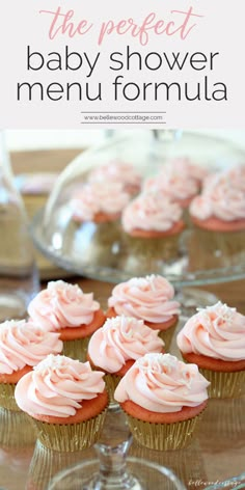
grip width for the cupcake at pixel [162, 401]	2.7 inches
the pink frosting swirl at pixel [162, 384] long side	2.7 inches
